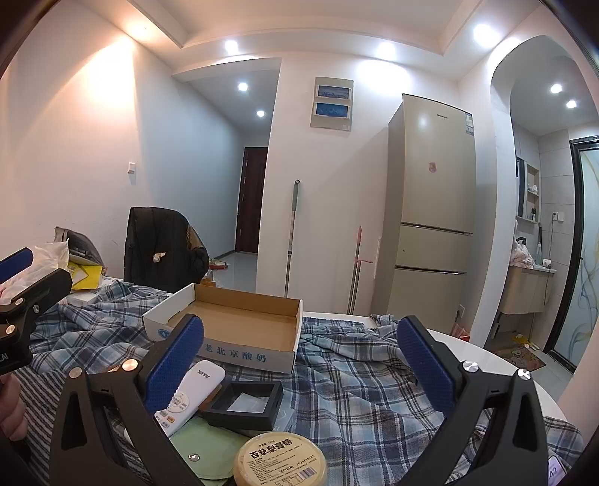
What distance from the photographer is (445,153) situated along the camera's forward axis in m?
1.08

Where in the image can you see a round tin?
[281,460]

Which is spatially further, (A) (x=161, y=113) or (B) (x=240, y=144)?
(B) (x=240, y=144)

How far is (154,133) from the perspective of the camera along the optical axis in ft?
5.90

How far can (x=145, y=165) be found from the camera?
1792 millimetres

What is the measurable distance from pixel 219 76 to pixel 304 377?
2887mm

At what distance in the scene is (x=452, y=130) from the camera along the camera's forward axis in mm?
1044

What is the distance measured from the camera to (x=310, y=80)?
1.57m

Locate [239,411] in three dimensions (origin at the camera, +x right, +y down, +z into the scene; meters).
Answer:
(-0.061, 0.166, 0.188)

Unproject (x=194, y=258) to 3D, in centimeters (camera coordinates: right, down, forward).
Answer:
(-70.5, 6.2, 144.5)

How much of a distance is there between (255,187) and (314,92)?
296.0 centimetres

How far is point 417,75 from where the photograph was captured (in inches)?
56.40

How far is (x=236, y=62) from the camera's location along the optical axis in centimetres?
162.5

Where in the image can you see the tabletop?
(468,351)

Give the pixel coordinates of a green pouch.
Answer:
(210, 449)

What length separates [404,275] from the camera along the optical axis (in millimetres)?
1233

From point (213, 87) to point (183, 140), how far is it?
2.637 ft

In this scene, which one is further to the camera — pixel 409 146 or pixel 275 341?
pixel 409 146

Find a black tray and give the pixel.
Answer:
(243, 404)

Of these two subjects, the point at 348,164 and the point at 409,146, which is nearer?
the point at 409,146

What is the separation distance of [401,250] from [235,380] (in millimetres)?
1190

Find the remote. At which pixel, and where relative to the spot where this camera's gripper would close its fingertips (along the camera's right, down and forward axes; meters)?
[193, 393], offset (-0.111, 0.114, 0.059)
